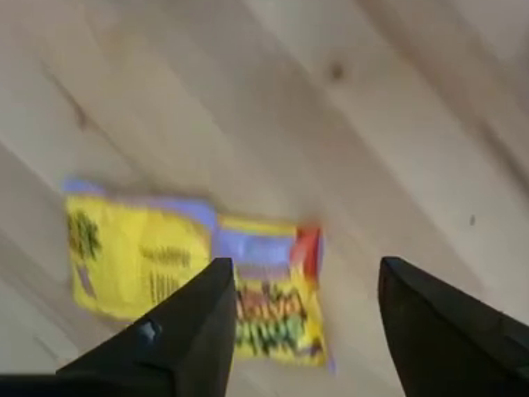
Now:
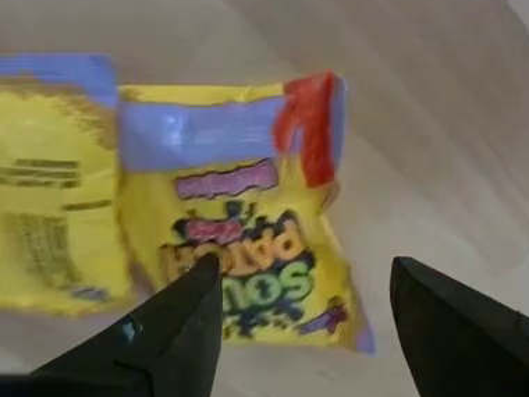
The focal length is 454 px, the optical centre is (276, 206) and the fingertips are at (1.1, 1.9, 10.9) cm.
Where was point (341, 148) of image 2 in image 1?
[323, 263]
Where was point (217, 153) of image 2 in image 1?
[260, 259]
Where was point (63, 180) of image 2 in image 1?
[181, 262]
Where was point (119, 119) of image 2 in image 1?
[213, 236]
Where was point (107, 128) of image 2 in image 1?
[207, 239]
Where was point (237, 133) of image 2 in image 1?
[271, 250]
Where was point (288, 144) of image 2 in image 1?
[296, 259]
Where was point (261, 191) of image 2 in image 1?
[280, 280]
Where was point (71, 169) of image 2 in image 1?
[186, 257]
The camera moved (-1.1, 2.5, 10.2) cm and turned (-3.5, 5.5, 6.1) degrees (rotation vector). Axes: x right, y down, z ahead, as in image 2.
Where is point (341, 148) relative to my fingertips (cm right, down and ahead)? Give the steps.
Match in image 1: (323, 263)
Lens distortion: small
Corrected for the turn = (323, 263) rotated by (3.5, -5.5, -6.1) degrees = (283, 232)
Disparity in y = 232 - 148 = 84 px
Pixels from centre = 232 - 206 = 26 px
Depth = (focal length · move down - pixels from centre · move ahead) / disparity = (454 · 2.5 - 26 · 10.2) / 84 = (1135 - 265.2) / 84 = 869.8 / 84 = 10.4 cm
Right of the camera = (x - centre x) · depth / focal length = (341 - 276) · 10.4 / 454 = 1.5 cm
Down from the camera = (y - centre y) · depth / focal length = (148 - 206) · 10.4 / 454 = -1.3 cm
Offset = (right, down, depth) - fingertips = (1.5, -1.3, 10.4) - (1.1, 1.9, 10.9) = (0.4, -3.2, -0.5) cm
Between the fingers? no
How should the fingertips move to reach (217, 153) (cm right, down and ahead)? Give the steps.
Match in image 1: (260, 259)
Lens distortion: small
Corrected for the turn = (260, 259) rotated by (3.5, -5.5, -6.1) degrees = (221, 235)
Disparity in y = 235 - 153 = 82 px
Pixels from centre = 235 - 206 = 29 px
Depth = (focal length · move down - pixels from centre · move ahead) / disparity = (454 · 2.5 - 29 · 10.2) / 82 = (1135 - 295.8) / 82 = 839.2 / 82 = 10.2 cm
Right of the camera = (x - centre x) · depth / focal length = (217 - 276) · 10.2 / 454 = -1.3 cm
Down from the camera = (y - centre y) · depth / focal length = (153 - 206) · 10.2 / 454 = -1.2 cm
Offset = (right, down, depth) - fingertips = (-1.3, -1.2, 10.2) - (1.1, 1.9, 10.9) = (-2.4, -3.1, -0.7) cm
Between the fingers? no
